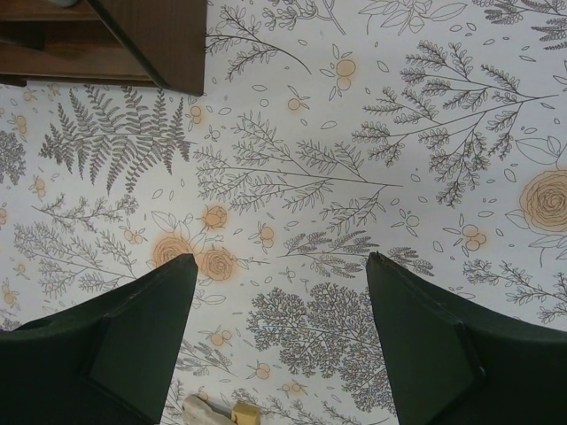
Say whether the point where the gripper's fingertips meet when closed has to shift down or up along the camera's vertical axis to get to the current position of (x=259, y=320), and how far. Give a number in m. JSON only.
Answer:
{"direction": "down", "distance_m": 0.066}

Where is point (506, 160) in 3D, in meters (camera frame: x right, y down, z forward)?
(0.140, -0.035, 0.217)

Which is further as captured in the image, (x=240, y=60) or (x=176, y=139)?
(x=176, y=139)

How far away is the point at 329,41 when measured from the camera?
0.769 feet

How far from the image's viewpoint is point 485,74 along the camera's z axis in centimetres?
21.2

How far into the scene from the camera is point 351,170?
0.244 m

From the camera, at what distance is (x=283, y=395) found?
0.947 ft

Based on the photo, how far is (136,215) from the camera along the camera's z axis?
0.984 ft

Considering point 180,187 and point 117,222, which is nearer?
point 180,187

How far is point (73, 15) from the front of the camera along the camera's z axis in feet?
0.614

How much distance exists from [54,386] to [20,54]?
287 mm

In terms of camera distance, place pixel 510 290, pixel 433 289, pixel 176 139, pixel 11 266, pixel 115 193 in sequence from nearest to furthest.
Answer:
pixel 433 289, pixel 510 290, pixel 176 139, pixel 115 193, pixel 11 266

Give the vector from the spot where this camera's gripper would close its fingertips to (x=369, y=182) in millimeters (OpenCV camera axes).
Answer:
(61, -42, 93)

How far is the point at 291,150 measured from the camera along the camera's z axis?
25.4 centimetres

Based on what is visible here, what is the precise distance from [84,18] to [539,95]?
0.264m

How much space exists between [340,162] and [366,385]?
172mm

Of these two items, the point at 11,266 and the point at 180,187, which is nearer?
the point at 180,187

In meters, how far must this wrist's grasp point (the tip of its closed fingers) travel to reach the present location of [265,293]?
0.137

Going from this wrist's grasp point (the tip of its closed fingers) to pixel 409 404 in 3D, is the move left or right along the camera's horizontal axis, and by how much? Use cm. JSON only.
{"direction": "right", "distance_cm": 3.8}

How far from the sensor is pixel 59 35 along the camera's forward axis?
239mm

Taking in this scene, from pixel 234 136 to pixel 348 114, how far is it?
0.283 feet

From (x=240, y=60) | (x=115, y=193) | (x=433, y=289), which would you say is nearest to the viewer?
(x=433, y=289)

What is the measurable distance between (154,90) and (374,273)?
0.758ft

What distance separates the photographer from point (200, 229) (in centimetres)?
28.5

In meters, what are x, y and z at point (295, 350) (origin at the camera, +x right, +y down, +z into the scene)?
(0.009, 0.108, 0.279)

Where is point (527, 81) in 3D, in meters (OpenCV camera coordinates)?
(0.147, -0.081, 0.207)

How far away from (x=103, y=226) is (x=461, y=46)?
12.28 inches
